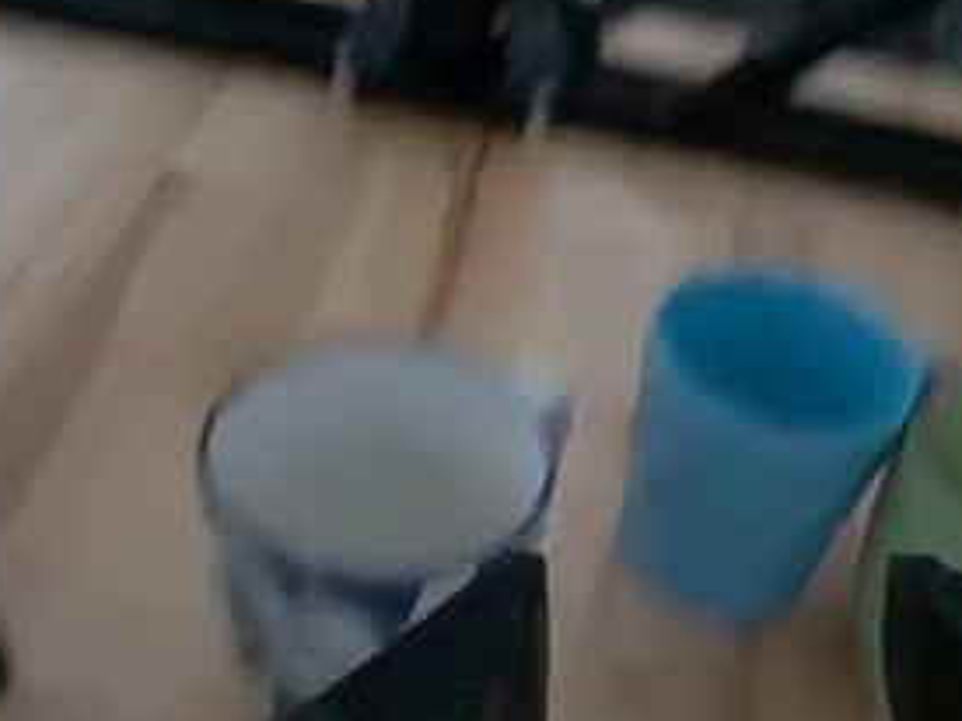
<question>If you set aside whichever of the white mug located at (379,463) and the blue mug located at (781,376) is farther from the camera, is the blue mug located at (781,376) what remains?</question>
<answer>no</answer>
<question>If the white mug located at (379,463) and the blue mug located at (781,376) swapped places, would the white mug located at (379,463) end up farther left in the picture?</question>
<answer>no</answer>
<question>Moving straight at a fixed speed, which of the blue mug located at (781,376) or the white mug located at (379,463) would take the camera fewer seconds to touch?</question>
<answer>the white mug</answer>
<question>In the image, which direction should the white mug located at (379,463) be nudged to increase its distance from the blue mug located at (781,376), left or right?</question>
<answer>left</answer>
